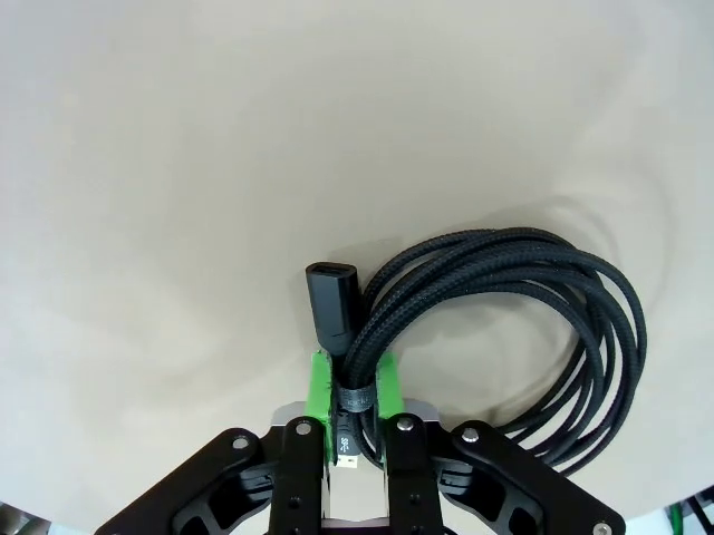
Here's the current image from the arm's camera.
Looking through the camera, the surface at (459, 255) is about 13.0 cm away.
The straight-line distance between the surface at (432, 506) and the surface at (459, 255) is 7.9 cm.
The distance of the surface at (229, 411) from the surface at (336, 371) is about 6.6 cm.
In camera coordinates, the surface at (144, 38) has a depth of 10.9 cm.
